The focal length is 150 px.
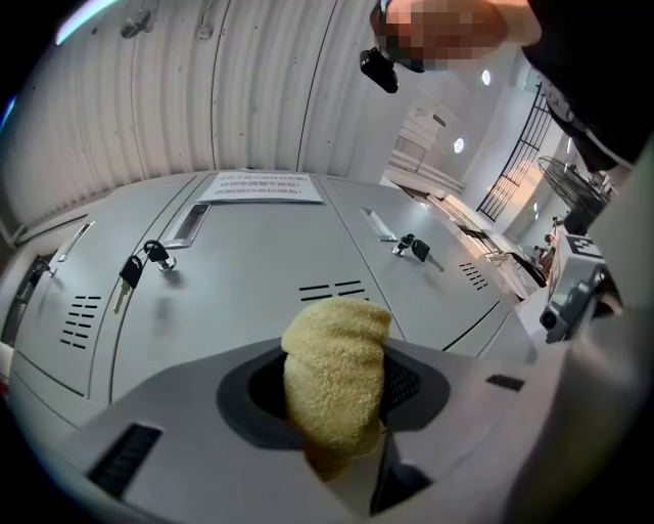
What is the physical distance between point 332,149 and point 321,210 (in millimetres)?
1306

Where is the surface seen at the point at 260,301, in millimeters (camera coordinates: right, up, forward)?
(-60, -36, 124)

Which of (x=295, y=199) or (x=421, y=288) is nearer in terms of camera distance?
(x=421, y=288)

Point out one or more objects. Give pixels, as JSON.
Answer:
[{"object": "cloth", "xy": [335, 380]}]

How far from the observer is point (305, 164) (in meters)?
1.242

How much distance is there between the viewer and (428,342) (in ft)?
0.423

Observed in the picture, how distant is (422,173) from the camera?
11.636 ft

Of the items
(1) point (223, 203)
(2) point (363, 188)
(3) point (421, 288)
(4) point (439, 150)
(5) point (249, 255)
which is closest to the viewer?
(5) point (249, 255)

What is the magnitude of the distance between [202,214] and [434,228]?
1.512ft

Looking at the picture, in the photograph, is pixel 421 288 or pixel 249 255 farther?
pixel 421 288

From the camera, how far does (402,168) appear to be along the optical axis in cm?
344.4

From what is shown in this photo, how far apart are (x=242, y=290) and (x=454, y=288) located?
276 millimetres

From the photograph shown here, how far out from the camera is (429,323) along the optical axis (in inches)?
5.70

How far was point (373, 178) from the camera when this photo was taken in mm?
1240

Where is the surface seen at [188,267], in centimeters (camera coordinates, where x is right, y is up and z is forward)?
(-14.2, -0.8, 12.4)

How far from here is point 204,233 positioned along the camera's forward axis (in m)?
0.158

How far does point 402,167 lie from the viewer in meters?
3.430

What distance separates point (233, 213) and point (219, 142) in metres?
1.307
